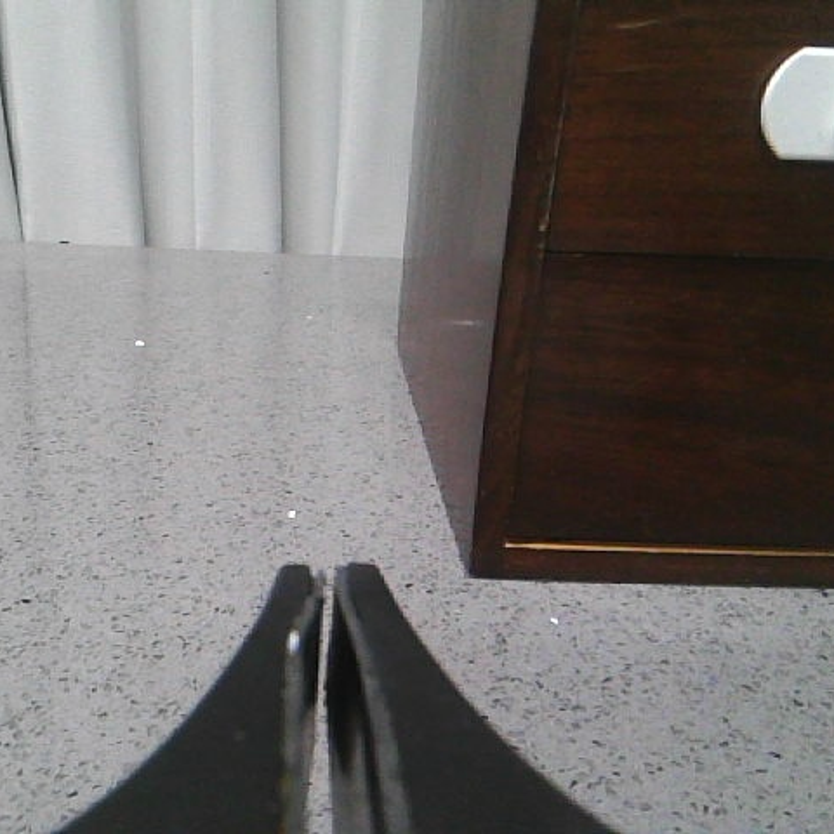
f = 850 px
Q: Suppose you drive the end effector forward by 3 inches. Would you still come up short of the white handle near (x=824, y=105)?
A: Yes.
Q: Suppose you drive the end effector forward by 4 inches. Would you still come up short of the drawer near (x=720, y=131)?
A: Yes.
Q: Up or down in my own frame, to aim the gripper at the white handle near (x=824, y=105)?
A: Up.
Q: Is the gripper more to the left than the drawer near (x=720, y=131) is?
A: Yes.
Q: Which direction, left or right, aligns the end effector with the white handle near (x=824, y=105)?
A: right
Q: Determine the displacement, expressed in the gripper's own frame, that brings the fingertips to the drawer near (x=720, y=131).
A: 4.5 inches to the right; 2.1 inches up; 6.2 inches forward.
